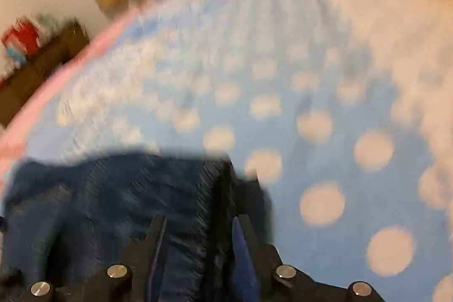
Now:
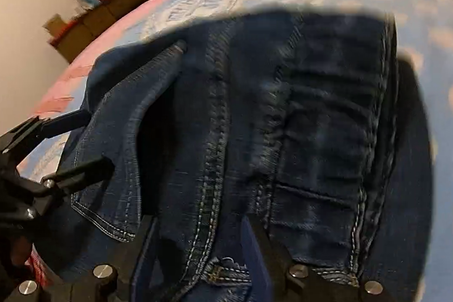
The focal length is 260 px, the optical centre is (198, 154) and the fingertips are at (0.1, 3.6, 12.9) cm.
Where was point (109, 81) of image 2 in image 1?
[19, 200]
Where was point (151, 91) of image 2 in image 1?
[46, 227]
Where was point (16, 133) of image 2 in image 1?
out of view
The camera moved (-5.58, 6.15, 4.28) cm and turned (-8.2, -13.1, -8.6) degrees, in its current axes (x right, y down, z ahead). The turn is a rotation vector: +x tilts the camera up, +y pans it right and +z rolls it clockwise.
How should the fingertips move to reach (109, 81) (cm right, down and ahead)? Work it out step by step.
Same point in image 1: (19, 200)
Lens distortion: too large to triangulate
Depth ~ 21.7 cm
Right of the camera ~ -7.9 cm
Down from the camera ~ -6.6 cm
Offset = (right, down, depth) - fingertips = (-7.9, -6.6, 21.7) - (0.1, 3.6, 12.9) = (-8.0, -10.2, 8.8) cm
Between the fingers? no
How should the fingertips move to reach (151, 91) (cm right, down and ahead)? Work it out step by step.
Same point in image 1: (46, 227)
Lens distortion: too large to triangulate
Depth ~ 15.3 cm
Right of the camera = (x - centre x) * depth / focal length = (151 - 198) * 15.3 / 260 = -2.8 cm
Down from the camera = (y - centre y) * depth / focal length = (91 - 154) * 15.3 / 260 = -3.7 cm
Offset = (right, down, depth) - fingertips = (-2.8, -3.7, 15.3) - (0.1, 3.6, 12.9) = (-2.9, -7.3, 2.4) cm
Between the fingers? no
